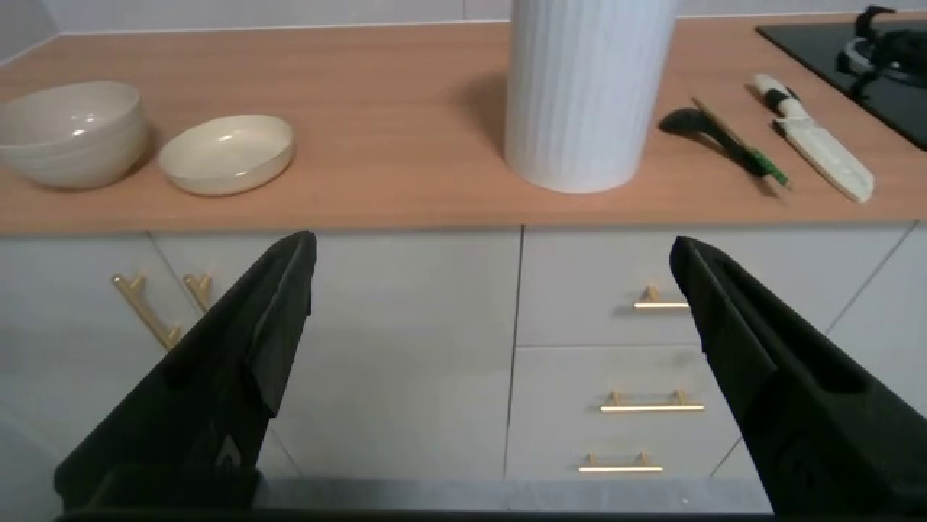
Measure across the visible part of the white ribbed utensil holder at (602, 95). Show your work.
Real size ~ 12.6 cm
Endpoints: (509, 90), (655, 98)
Size in pixels = sqrt((655 - 509)**2 + (98 - 90)**2) = 146 px
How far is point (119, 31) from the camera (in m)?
0.849
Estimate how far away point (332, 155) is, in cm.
49.6
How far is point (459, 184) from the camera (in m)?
0.456
